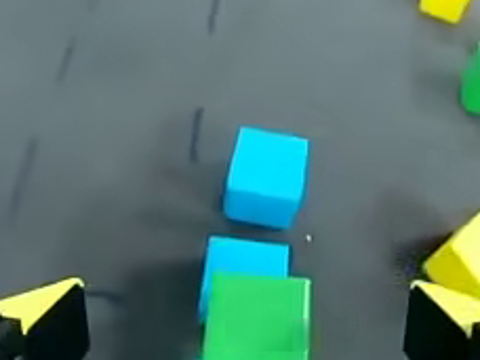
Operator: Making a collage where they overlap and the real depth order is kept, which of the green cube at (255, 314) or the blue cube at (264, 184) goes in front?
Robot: the green cube
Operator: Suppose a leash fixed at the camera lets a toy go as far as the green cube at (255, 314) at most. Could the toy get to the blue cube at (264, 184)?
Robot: no
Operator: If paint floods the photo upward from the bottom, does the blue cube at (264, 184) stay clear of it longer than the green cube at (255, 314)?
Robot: yes
